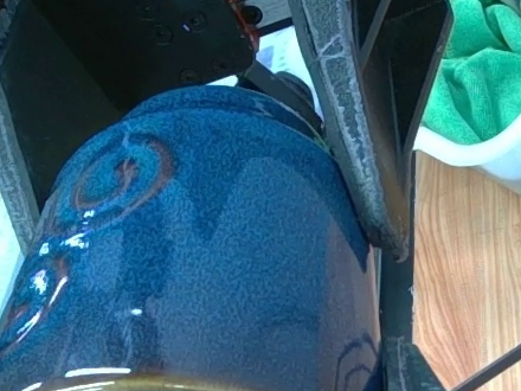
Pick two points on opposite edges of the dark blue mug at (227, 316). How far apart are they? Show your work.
True span ≈ 5.7 cm
Edge pixels: (19, 272), (378, 349)
Span in pixels = sqrt((378 - 19)^2 + (349 - 272)^2) = 367 px
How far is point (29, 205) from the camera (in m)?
0.156
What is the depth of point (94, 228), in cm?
11.6
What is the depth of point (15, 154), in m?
0.156
